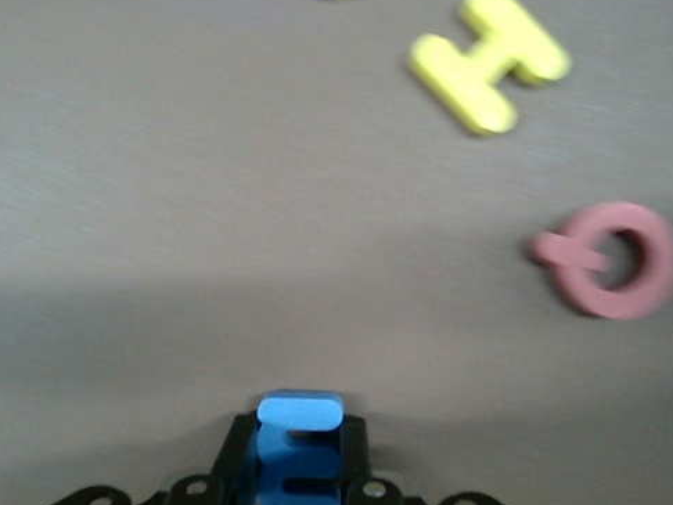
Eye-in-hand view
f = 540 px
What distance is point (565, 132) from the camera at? 156 millimetres, roughly.
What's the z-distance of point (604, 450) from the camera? The camera is 159 millimetres from point (604, 450).
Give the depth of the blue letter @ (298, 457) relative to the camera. Around 143 millimetres.
